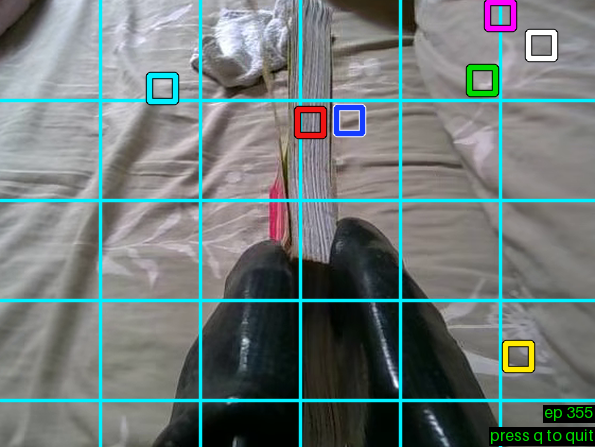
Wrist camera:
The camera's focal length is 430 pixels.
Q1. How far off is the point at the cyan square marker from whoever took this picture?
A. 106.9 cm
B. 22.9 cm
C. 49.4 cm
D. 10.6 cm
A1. C. 49.4 cm

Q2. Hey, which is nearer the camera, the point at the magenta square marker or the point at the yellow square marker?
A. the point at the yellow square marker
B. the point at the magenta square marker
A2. A. the point at the yellow square marker

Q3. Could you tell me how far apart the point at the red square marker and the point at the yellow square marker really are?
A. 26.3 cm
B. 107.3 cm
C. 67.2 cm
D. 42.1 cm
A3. A. 26.3 cm

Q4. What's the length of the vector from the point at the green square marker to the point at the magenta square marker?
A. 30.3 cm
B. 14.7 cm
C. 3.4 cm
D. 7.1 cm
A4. D. 7.1 cm

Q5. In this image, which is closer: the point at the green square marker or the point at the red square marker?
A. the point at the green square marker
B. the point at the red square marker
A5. B. the point at the red square marker

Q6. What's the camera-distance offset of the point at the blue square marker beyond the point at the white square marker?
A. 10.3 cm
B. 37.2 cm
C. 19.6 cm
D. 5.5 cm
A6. A. 10.3 cm

